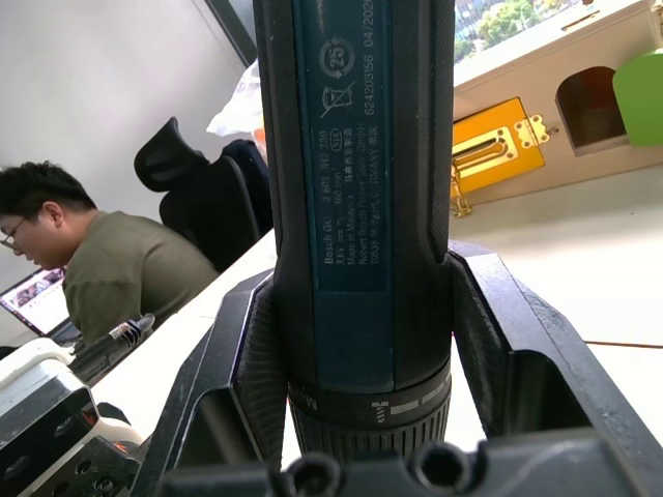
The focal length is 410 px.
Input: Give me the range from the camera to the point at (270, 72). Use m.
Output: 0.069 meters
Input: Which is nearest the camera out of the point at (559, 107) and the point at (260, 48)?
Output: the point at (260, 48)
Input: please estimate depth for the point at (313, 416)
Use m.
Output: 0.090 meters
